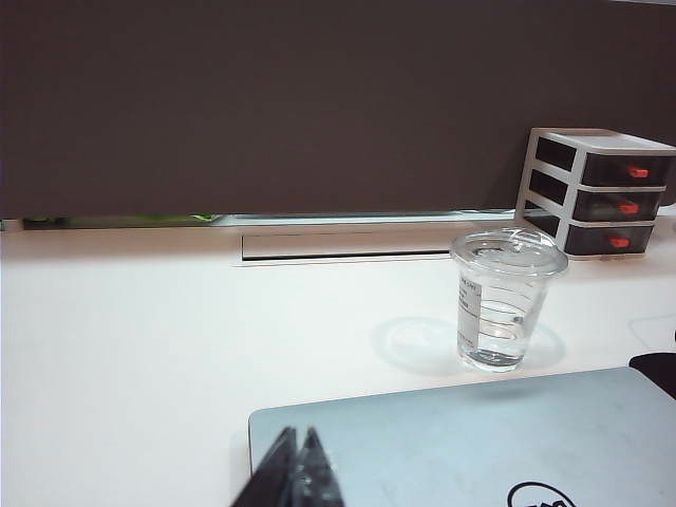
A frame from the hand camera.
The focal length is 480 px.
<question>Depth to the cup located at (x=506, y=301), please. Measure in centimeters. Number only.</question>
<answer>39.1</answer>
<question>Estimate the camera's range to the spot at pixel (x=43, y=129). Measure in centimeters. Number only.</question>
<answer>62.5</answer>
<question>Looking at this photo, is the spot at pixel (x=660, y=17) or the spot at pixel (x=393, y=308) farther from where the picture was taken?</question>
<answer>spot at pixel (x=660, y=17)</answer>
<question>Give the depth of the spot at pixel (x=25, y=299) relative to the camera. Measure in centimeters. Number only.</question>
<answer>50.2</answer>
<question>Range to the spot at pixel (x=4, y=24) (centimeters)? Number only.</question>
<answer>56.9</answer>
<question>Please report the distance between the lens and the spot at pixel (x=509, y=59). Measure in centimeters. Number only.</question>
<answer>69.9</answer>
